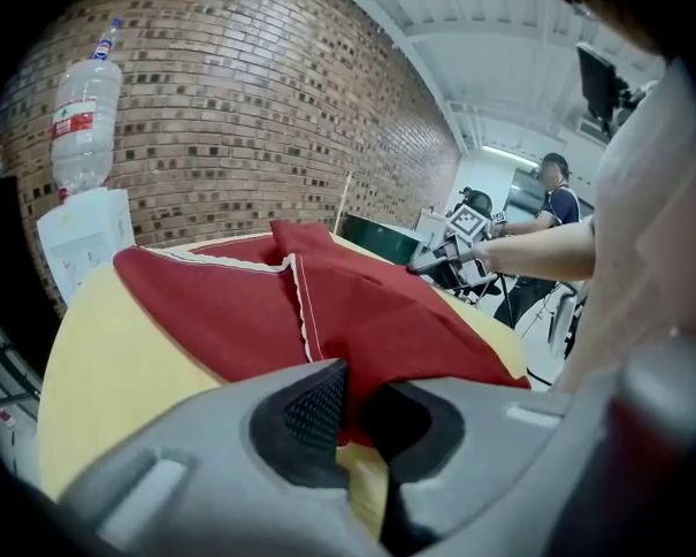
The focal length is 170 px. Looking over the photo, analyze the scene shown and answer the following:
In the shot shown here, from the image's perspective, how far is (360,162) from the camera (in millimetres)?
1409

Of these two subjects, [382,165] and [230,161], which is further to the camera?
[382,165]

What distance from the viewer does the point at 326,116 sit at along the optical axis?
953mm

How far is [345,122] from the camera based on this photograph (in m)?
1.078

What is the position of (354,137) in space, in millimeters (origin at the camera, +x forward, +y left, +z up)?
(1212, -51, 1173)

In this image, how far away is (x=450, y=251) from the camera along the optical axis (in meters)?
0.329

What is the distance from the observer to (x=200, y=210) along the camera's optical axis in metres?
0.750

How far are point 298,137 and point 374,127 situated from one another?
817 mm

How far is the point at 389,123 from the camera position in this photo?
1370 mm

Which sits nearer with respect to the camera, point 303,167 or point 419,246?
point 303,167

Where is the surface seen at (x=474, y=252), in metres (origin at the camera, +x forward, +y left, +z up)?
(0.293, -0.247, 0.050)

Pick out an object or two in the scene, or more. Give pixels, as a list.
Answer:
- red cloth (362, 307)

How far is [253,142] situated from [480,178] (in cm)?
472.6

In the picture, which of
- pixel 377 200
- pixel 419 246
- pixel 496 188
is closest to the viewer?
pixel 419 246

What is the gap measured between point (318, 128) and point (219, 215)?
0.867 m

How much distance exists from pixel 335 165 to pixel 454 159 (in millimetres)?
3733

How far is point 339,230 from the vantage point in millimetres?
1653

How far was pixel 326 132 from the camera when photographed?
1031 mm
